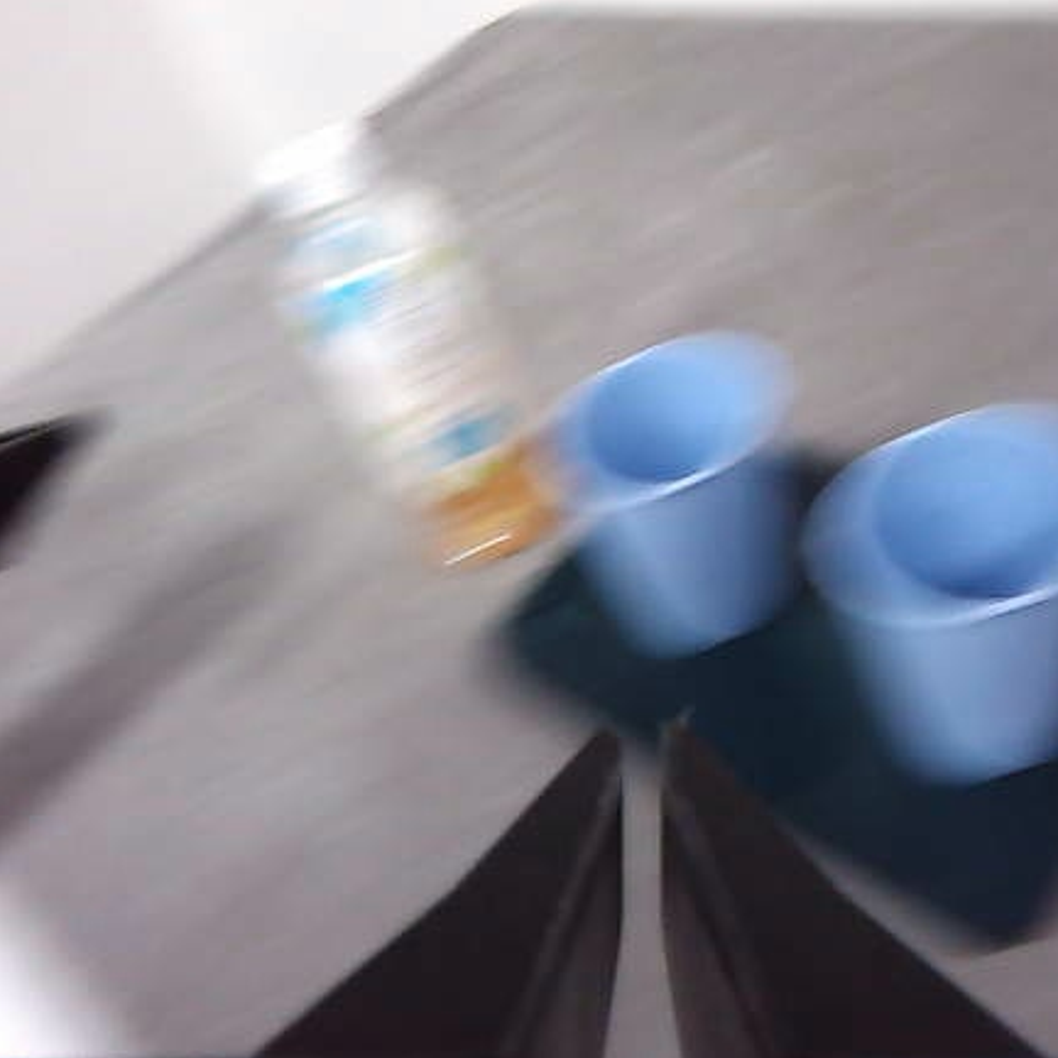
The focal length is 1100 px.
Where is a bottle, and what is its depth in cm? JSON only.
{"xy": [380, 292], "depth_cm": 42.3}
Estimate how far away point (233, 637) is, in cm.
55.8
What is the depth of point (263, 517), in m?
0.619
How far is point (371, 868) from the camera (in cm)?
44.2
